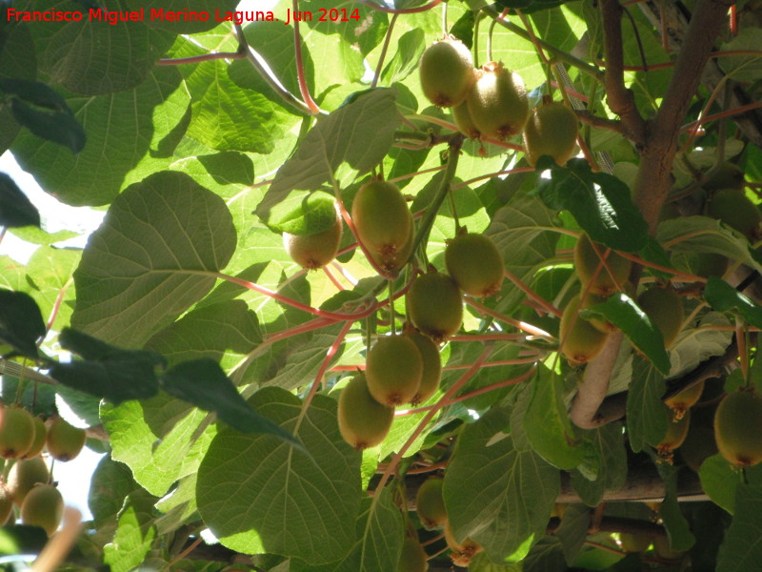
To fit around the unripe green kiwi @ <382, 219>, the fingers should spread 3.7 cm.
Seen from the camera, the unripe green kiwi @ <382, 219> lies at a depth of 81.5 cm.
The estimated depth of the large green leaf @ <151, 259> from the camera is 89.3 cm.
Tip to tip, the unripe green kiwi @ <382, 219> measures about 5.3 cm.
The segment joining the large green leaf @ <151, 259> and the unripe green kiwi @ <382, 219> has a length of 18.4 cm.
